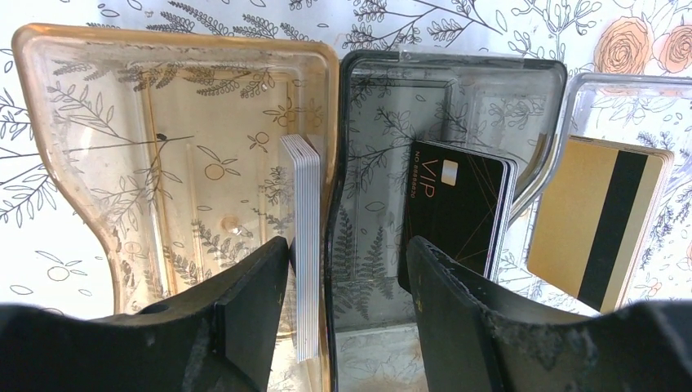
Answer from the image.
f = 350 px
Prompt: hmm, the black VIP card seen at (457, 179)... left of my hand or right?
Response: Right

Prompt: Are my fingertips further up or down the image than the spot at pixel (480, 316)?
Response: Up

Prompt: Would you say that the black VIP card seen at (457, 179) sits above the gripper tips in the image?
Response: Yes

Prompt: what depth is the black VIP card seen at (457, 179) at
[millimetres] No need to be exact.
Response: ~160 millimeters

